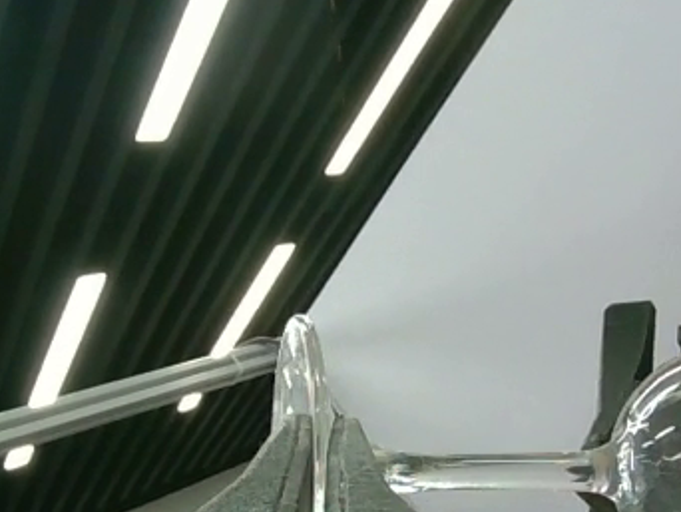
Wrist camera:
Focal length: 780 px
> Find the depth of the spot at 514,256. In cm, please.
77.8
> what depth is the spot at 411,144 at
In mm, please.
3489
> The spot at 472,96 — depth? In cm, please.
78.9
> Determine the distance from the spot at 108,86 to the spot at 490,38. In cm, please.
166.1
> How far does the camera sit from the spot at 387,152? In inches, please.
134.7
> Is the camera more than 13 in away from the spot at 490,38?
yes
